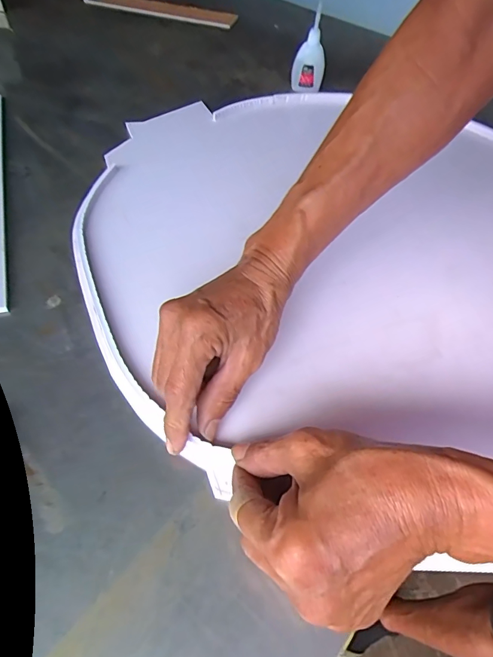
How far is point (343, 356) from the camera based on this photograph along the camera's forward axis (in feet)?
1.124

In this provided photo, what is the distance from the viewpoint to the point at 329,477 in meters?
0.206

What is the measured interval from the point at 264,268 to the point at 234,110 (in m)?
0.360

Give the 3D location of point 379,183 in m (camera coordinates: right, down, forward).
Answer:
(0.095, -0.104, 0.292)

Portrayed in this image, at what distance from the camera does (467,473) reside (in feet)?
0.657

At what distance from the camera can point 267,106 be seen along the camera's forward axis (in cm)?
55.8

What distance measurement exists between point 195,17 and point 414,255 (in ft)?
2.227

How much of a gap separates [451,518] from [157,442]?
189 millimetres

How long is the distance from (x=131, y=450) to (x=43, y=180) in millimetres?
352

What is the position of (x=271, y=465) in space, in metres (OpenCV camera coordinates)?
(0.014, 0.081, 0.245)

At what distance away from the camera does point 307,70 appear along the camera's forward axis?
571 mm

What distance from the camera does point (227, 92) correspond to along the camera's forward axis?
1.964 ft

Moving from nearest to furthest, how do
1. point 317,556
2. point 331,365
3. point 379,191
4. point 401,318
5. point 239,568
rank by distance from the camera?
1. point 317,556
2. point 239,568
3. point 379,191
4. point 331,365
5. point 401,318

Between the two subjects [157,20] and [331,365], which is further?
[157,20]

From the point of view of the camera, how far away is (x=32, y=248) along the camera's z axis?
15.55 inches

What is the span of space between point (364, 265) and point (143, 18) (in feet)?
2.416

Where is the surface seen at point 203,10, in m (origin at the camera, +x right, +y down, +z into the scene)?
(-0.083, -0.609, 0.750)

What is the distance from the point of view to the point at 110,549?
0.258 meters

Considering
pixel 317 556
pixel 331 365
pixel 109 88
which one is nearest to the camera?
pixel 317 556

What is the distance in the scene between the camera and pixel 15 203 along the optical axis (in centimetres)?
43.2

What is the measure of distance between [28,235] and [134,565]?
32.3 cm

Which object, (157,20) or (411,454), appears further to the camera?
(157,20)

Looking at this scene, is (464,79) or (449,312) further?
(449,312)
